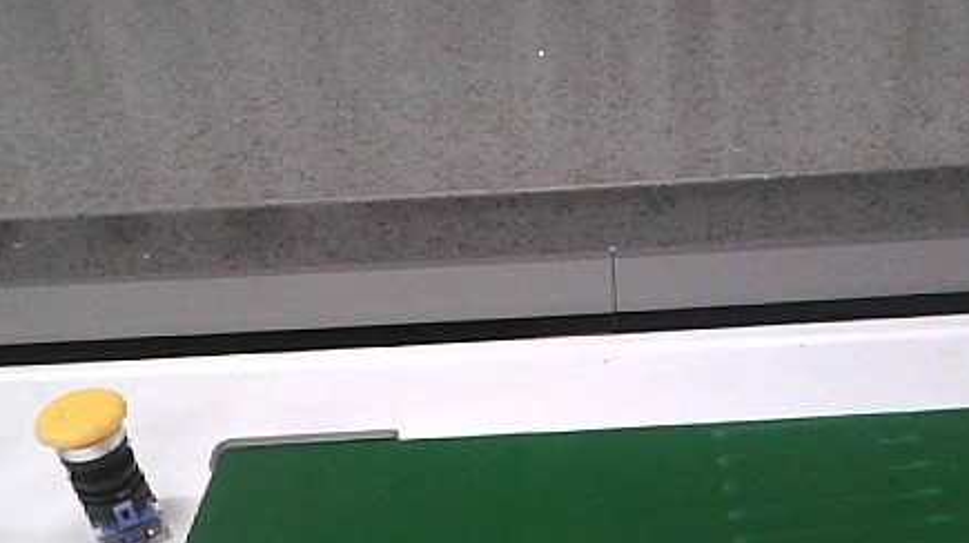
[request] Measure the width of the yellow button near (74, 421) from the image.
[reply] Roughly 0.036 metres.
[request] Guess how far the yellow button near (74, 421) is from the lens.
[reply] Roughly 0.473 metres.
